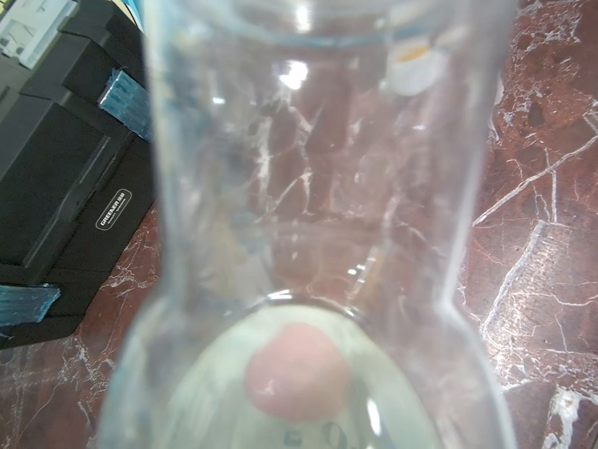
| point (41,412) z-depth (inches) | 14.2 |
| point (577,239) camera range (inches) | 9.6 |
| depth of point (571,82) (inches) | 11.0 |
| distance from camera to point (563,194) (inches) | 10.1 |
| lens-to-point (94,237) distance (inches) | 13.2 |
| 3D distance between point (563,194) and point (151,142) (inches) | 18.8 |
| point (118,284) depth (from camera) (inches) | 14.9 |
